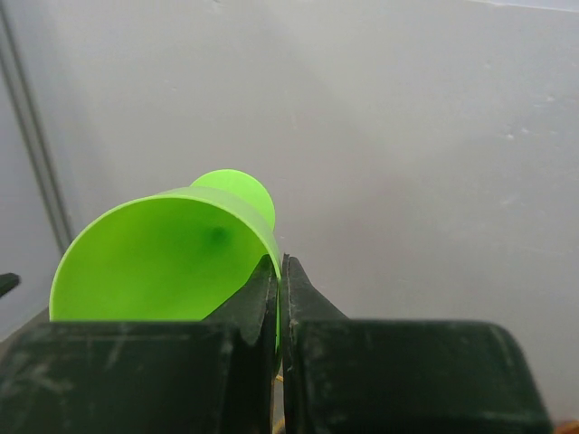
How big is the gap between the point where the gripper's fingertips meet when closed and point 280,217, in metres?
0.411

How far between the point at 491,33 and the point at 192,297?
388 millimetres

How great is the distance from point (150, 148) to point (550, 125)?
0.547m

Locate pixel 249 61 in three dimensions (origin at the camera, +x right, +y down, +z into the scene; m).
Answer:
(-0.046, -0.207, 0.459)

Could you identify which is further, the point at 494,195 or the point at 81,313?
the point at 494,195

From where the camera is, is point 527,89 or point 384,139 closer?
point 527,89

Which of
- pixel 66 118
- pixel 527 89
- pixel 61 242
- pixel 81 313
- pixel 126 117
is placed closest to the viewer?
pixel 81 313

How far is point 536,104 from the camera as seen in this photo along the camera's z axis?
1.219 feet

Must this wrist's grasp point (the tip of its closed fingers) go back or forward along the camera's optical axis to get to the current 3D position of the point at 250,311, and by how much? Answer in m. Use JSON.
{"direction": "back", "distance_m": 0.063}

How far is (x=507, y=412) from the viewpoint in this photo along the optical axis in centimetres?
2.9

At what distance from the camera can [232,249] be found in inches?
7.41

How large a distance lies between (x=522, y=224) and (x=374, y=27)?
0.297 m

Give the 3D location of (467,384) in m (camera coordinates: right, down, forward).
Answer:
(0.016, 0.014, 0.031)

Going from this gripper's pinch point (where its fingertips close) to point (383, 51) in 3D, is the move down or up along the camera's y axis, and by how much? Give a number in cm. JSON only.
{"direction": "up", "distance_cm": 20.9}

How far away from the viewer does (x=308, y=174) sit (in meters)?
0.506

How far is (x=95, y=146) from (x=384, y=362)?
70.0 centimetres

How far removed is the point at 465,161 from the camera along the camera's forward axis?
424mm

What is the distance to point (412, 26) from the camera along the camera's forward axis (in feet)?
1.240

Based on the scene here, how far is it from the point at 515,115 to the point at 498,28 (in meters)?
0.091

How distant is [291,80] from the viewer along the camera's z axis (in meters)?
0.451

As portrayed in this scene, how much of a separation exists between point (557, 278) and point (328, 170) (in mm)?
326

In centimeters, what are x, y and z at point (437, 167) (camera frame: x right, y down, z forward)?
(19.0, -6.6, 43.9)

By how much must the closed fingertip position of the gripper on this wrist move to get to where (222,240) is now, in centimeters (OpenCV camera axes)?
(-3.1, -0.8, 3.9)

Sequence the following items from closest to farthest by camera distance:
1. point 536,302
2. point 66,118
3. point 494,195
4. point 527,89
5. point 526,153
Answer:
point 527,89 → point 526,153 → point 494,195 → point 536,302 → point 66,118

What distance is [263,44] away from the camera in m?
0.442

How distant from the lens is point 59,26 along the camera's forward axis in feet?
1.748
